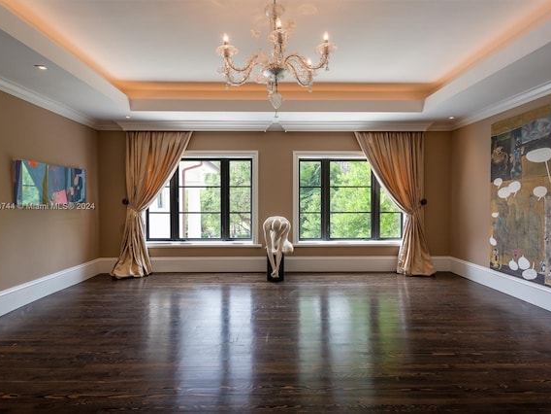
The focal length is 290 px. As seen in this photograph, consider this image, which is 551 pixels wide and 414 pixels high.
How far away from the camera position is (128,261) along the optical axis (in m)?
5.00

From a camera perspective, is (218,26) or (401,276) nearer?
(218,26)

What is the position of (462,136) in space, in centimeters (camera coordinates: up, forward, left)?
(121, 488, -321)

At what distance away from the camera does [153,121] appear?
4923 mm

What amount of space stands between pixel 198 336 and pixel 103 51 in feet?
10.9

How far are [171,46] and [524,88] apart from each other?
4.22 meters

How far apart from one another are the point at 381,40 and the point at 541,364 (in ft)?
10.8

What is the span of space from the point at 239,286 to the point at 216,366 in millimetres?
2126

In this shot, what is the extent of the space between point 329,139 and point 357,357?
12.4 feet

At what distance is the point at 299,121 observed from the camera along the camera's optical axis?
16.2 feet

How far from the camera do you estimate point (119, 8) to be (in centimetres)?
260

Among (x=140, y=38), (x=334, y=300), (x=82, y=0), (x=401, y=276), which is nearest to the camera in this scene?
(x=82, y=0)

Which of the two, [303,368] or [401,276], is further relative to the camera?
[401,276]

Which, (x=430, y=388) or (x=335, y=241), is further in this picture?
(x=335, y=241)

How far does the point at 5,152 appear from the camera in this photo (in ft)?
11.1

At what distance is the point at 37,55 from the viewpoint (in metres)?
2.77

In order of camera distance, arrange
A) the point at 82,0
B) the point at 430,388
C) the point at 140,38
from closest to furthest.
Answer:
1. the point at 430,388
2. the point at 82,0
3. the point at 140,38

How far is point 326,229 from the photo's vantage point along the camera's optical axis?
5.35 metres

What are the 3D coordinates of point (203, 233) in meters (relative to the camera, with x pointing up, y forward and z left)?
(-0.50, 5.40, 1.34)

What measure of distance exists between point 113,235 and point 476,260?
6.17 metres

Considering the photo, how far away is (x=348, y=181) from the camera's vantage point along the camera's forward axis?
212 inches

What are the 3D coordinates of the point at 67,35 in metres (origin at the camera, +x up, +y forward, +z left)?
(1.78, 3.04, 2.16)

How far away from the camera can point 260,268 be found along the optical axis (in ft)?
17.2
